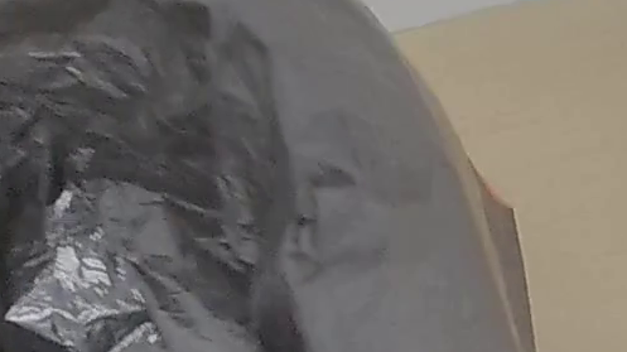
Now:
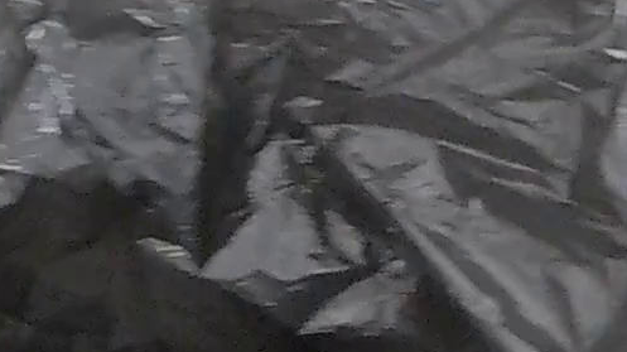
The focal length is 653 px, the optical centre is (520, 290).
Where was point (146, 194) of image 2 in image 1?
out of view
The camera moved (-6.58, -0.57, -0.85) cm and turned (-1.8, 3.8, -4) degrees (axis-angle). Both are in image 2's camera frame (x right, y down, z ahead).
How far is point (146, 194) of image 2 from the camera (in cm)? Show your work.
Same point in image 1: out of view, so can't triangulate
Depth ≈ 11.9 cm
